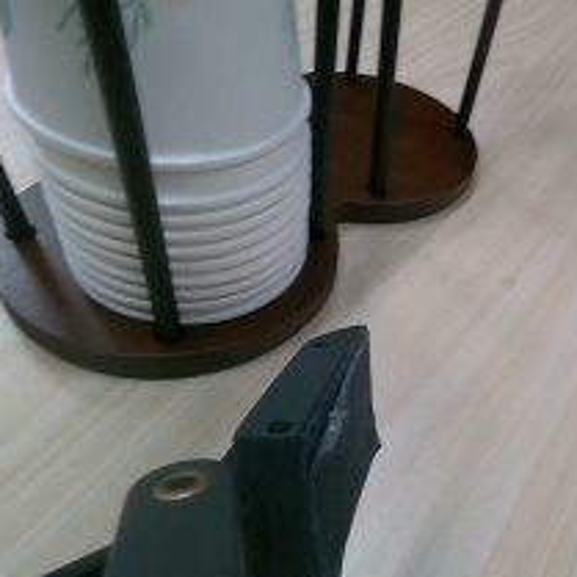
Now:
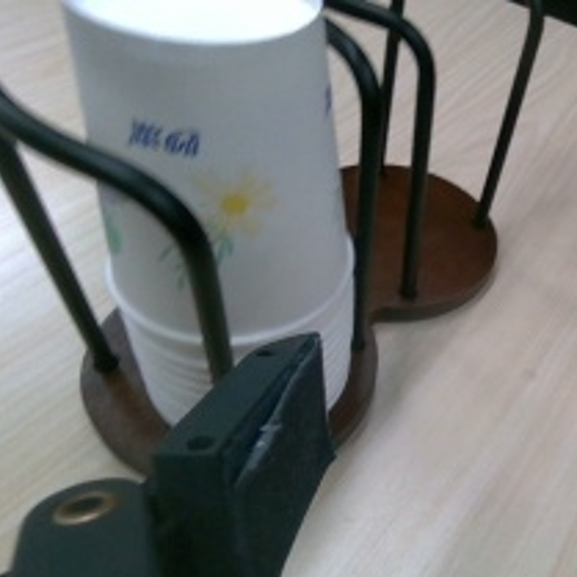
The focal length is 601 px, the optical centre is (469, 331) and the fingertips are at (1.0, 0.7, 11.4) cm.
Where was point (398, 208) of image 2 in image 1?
[367, 111]
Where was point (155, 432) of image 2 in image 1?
[69, 301]
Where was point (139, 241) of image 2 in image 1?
[30, 11]
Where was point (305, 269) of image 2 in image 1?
[241, 80]
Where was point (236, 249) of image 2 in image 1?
[154, 21]
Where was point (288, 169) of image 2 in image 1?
out of view
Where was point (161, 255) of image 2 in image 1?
[56, 26]
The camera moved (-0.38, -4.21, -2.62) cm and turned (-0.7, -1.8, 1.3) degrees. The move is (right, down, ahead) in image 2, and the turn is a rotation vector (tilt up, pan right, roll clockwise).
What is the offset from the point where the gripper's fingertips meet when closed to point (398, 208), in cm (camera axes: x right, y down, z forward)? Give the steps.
In image 1: (367, 111)
Lens distortion: small
Without the rotation = (367, 111) rotated by (0.7, 1.8, -1.3) degrees = (381, 106)
Shift in y = 106 - 208 = -102 px
Pixels from centre = 106 - 331 = -225 px
Depth = (focal length * move down - pixels from centre * move ahead) / shift = (601 * (-4.21) - (-225) * (-2.62)) / (-102) = (-2530.21 - 589.5) / (-102) = -3119.71 / (-102) = 30.6 cm
Right of the camera = (x - centre x) * depth / focal length = (398 - 469) * 30.6 / 601 = -3.6 cm
Down from the camera = (y - centre y) * depth / focal length = (208 - 331) * 30.6 / 601 = -6.3 cm
From the fingertips = (right, down, depth) - fingertips = (-3.6, -6.3, 30.6) - (1.0, 0.7, 11.4) = (-4.6, -7.0, 19.2) cm
If I closed now, would that point be between the fingertips? no
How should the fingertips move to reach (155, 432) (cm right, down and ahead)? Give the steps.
In image 1: (69, 301)
Lens distortion: small
Without the rotation = (69, 301) rotated by (0.7, 1.8, -1.3) degrees = (95, 303)
Shift in y = 303 - 432 = -129 px
Pixels from centre = 303 - 331 = -28 px
Depth = (focal length * move down - pixels from centre * move ahead) / shift = (601 * (-4.21) - (-28) * (-2.62)) / (-129) = (-2530.21 - 73.36) / (-129) = -2603.57 / (-129) = 20.2 cm
Right of the camera = (x - centre x) * depth / focal length = (155 - 469) * 20.2 / 601 = -10.6 cm
Down from the camera = (y - centre y) * depth / focal length = (432 - 331) * 20.2 / 601 = 3.4 cm
From the fingertips = (right, down, depth) - fingertips = (-10.6, 3.4, 20.2) - (1.0, 0.7, 11.4) = (-11.6, 2.7, 8.8) cm
If I closed now, would that point be between the fingertips? no
